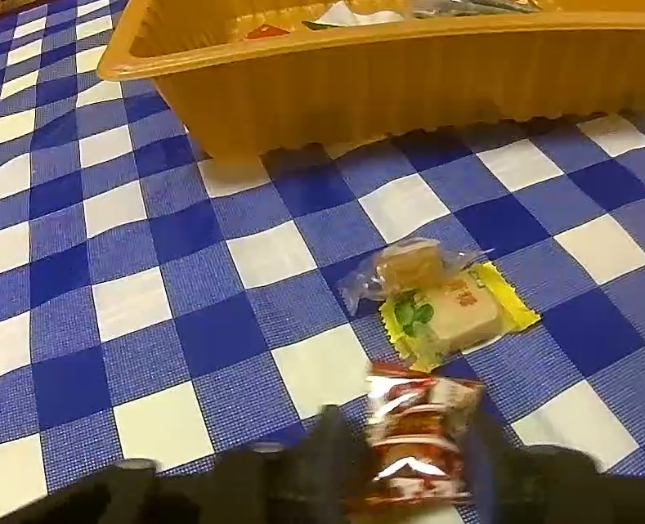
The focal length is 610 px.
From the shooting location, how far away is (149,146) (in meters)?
0.283

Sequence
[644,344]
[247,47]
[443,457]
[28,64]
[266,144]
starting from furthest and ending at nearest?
[28,64], [266,144], [247,47], [644,344], [443,457]

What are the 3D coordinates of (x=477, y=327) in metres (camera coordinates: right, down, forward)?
(0.047, 0.020, 0.182)

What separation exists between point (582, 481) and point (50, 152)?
0.951 ft

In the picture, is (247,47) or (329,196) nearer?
(247,47)

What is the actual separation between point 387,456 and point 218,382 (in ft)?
0.212

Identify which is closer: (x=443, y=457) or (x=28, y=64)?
(x=443, y=457)

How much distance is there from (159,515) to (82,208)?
19.8 centimetres

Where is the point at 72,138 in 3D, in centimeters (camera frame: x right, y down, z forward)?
(-13.3, -6.4, 29.8)

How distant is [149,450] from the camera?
0.566 ft

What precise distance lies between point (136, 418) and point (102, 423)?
0.038ft

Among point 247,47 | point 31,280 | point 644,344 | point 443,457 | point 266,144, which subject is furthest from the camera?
point 266,144

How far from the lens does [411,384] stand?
0.542 ft

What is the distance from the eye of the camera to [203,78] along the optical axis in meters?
0.217

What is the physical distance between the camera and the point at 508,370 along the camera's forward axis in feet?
0.584

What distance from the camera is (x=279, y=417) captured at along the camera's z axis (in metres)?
0.178

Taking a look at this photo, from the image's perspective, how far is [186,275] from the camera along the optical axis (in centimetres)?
22.2

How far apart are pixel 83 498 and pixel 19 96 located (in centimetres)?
32.9

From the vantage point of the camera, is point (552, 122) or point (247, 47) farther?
point (552, 122)

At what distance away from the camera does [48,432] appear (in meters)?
0.179

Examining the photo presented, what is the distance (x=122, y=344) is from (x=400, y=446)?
0.106 metres

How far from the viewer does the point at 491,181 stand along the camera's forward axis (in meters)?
0.238

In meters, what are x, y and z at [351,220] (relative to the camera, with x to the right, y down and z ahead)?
(0.011, -0.016, 0.235)
